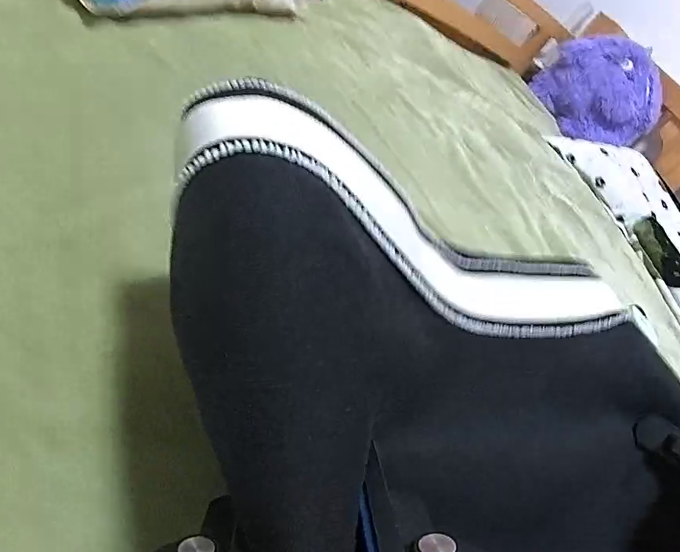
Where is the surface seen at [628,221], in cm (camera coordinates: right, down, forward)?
(62.4, -13.5, 91.2)

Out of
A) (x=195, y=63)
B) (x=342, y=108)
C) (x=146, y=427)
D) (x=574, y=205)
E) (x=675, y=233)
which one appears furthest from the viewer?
(x=675, y=233)

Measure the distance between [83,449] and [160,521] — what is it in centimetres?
4.1

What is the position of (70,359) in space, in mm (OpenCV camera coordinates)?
(-112, 32, 177)

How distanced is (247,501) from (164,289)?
0.523 feet

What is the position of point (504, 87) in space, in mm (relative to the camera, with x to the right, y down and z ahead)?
(412, -482, 1105)

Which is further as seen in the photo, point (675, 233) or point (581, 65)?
point (581, 65)

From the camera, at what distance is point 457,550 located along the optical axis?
75mm

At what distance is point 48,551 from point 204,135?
0.495 ft

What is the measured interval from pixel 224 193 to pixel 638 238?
99.8 cm

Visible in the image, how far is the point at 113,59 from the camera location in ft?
1.119

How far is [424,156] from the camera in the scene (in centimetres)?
51.2

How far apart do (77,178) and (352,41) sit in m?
0.551

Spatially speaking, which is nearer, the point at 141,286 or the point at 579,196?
the point at 141,286

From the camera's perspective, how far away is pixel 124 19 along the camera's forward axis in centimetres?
39.1

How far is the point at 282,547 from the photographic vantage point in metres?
0.079

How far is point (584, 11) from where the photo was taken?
1315 millimetres

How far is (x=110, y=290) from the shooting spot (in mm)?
209

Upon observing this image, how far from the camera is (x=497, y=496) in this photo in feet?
0.605

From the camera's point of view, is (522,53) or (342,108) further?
(522,53)

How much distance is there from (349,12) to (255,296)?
0.832 meters

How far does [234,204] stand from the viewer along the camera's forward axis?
0.131 m

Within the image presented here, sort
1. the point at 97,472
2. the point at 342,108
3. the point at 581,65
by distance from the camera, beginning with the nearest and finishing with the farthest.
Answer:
1. the point at 97,472
2. the point at 342,108
3. the point at 581,65
